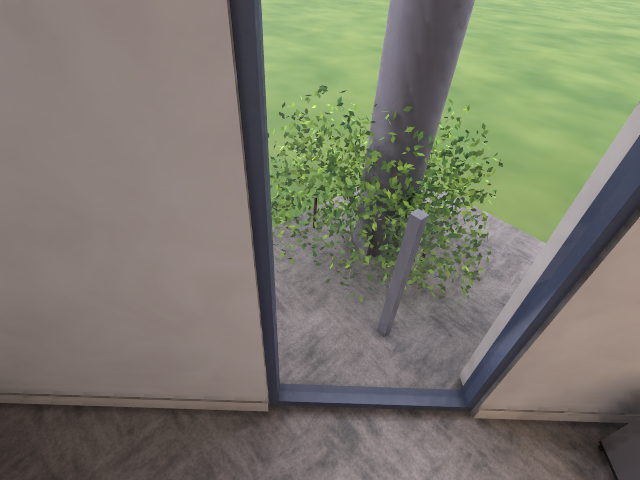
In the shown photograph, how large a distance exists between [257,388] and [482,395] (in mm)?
1065

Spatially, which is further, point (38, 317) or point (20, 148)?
point (38, 317)

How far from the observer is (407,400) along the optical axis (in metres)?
1.76

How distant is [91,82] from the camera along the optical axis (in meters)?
0.70

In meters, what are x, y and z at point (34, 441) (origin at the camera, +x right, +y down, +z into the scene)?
(-1.296, 0.915, 1.583)

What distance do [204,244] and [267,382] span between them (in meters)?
0.88

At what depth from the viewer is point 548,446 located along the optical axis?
1.68 m

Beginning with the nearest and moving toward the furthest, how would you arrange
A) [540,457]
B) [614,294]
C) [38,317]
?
[614,294], [38,317], [540,457]

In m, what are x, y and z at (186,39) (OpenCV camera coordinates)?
(-0.249, -0.375, 0.651)

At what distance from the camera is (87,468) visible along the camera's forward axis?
151.7cm

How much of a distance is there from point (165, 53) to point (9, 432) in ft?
6.31

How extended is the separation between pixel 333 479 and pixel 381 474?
0.712ft

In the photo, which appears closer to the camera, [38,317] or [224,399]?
[38,317]

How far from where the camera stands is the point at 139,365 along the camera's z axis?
57.65 inches

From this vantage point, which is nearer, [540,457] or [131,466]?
[131,466]

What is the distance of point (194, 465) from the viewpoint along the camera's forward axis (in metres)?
1.55

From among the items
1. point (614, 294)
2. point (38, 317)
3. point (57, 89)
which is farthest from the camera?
point (38, 317)

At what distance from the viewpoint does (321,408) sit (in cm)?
176.0

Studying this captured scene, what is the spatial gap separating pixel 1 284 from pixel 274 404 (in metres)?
1.22

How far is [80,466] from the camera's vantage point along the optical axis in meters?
1.52

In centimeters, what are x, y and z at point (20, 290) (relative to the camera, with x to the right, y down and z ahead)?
(-98.3, 16.6, 114.4)

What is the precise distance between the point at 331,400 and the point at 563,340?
3.445 ft

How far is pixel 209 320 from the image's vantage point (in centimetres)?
124.5
